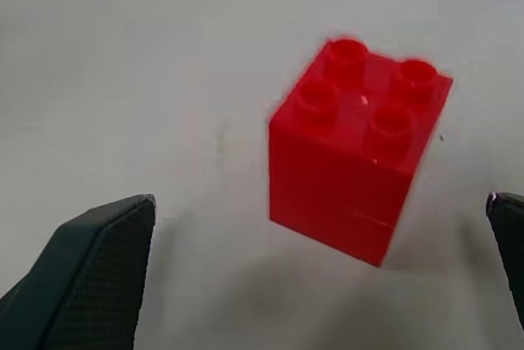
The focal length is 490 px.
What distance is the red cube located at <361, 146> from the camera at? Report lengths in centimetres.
It's 9 cm away.
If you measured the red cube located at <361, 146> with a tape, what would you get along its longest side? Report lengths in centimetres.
Maybe 4 cm.
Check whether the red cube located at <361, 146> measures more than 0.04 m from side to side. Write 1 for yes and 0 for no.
0
